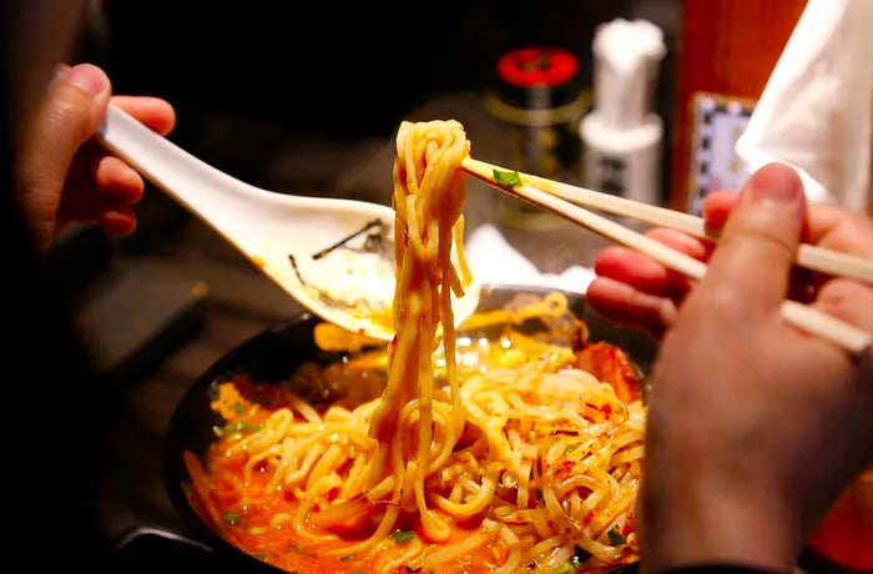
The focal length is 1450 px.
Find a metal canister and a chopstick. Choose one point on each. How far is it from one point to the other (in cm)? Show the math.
Metal canister: pixel (538, 116), depth ≈ 93.6 cm
Chopstick: pixel (679, 261), depth ≈ 52.3 cm
Difference across the image ≈ 10.3 cm
Depth difference = 93.6 − 52.3 = 41.3 cm
Total distance = √(difference across the image² + depth difference²) = √(10.3² + 41.3²) = 42.6 cm
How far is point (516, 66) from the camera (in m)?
0.94
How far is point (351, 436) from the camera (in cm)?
65.1
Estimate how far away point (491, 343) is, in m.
0.73
